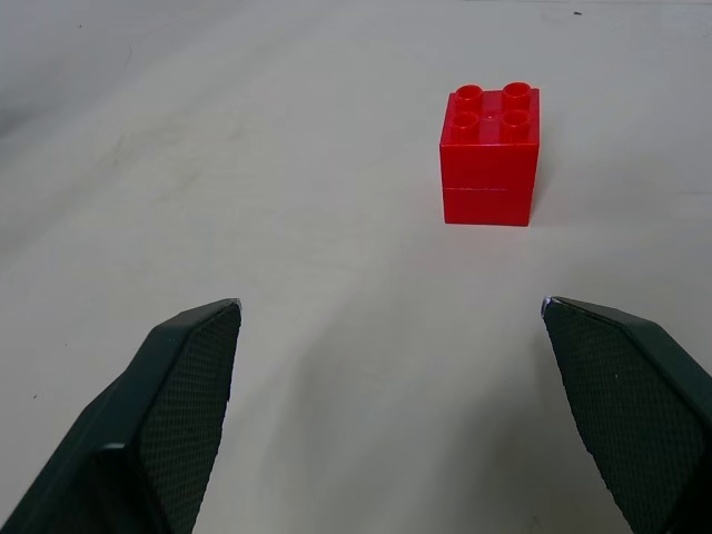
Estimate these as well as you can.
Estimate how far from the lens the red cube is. Approximately 0.131 metres.
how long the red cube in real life Approximately 0.043 metres.
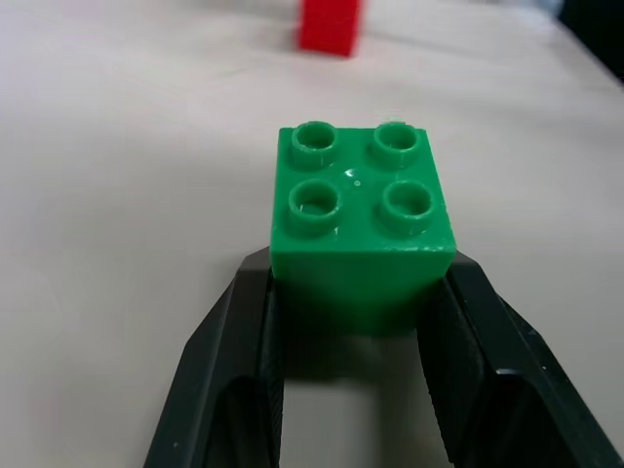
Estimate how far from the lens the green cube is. Approximately 0.068 metres.
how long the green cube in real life Approximately 0.047 metres.
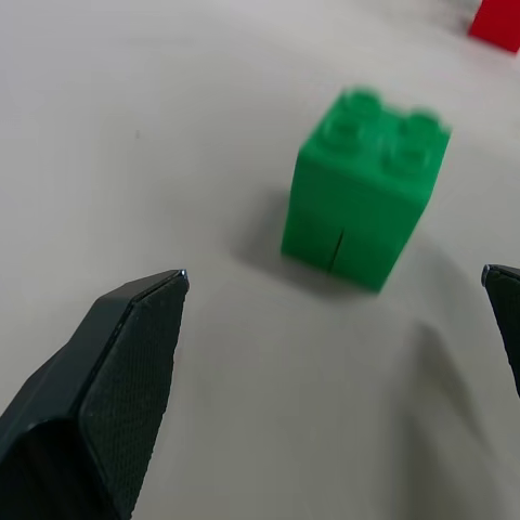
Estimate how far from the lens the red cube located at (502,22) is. Approximately 0.238 metres.
